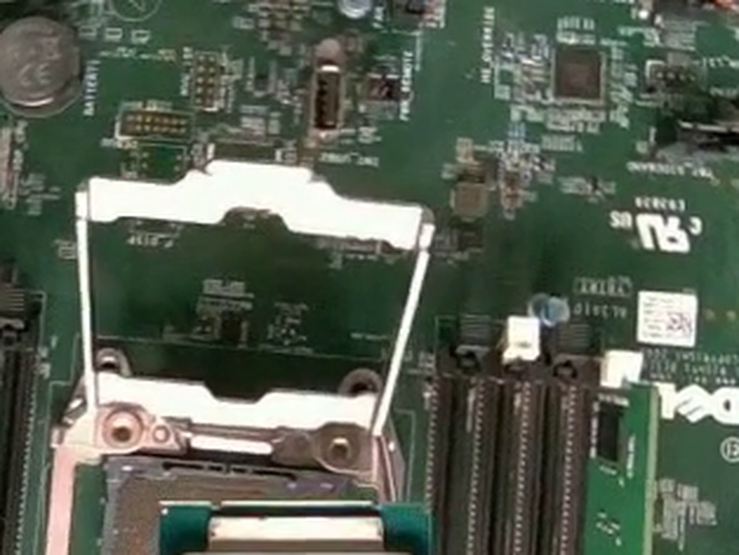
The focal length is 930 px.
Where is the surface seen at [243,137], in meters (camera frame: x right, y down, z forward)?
(-0.028, -0.032, 0.207)

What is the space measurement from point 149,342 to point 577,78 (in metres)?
0.11

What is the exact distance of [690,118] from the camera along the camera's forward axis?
0.727 feet

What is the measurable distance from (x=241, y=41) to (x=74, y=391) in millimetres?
87

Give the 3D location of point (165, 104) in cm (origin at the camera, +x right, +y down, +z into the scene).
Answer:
(-4.6, -3.9, 20.5)

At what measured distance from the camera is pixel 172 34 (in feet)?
0.68

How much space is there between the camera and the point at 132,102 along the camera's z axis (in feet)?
0.67

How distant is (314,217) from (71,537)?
94mm

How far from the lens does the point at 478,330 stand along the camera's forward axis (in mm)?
200

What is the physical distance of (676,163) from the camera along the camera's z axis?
0.22 metres

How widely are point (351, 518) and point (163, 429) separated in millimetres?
58

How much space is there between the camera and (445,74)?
214mm

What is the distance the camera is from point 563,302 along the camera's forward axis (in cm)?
20.8

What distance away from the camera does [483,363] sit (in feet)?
0.66

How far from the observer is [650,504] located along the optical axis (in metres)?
0.18

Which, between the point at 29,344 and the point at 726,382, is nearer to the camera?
the point at 29,344

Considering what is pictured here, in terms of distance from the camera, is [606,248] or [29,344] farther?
[606,248]

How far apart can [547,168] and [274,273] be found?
0.07m

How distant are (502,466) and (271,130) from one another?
89 millimetres

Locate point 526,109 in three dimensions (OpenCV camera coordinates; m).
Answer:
(0.035, -0.038, 0.217)
